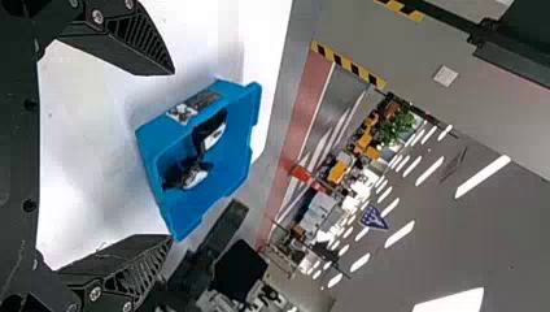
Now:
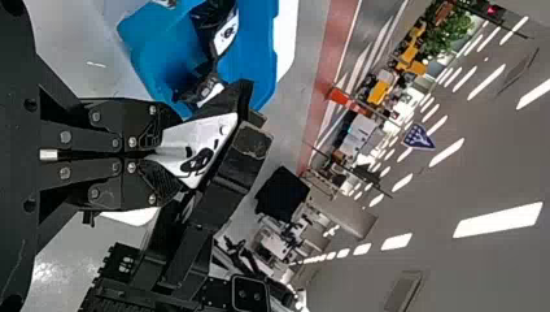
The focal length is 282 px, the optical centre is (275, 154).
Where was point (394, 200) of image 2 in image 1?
[353, 282]
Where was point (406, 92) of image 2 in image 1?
[363, 174]
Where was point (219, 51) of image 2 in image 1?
[207, 147]
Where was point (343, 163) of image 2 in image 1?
[302, 239]
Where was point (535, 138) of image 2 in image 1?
[471, 225]
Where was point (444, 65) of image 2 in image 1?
[395, 152]
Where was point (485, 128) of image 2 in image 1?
[432, 212]
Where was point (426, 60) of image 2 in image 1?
[379, 146]
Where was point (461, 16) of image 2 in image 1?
[406, 113]
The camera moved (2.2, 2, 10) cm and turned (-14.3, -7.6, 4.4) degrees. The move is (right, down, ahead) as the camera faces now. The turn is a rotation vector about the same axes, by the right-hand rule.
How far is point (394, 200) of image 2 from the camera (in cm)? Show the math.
Same point in image 1: (353, 282)
Lens distortion: small
With the camera's turn undone = (353, 282) rotated by (14.3, 7.6, -4.4) degrees = (394, 201)
Disparity in y = 201 − 200 = 1 px, too small to triangulate
Depth by eye ≈ 649.3 cm
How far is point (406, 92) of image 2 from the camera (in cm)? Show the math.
Same point in image 1: (363, 174)
Lens distortion: small
With the camera's turn undone = (363, 174) rotated by (14.3, 7.6, -4.4) degrees = (407, 93)
Disparity in x = 407 − 406 = 1 px, too small to triangulate
Depth by eye ≈ 869.8 cm
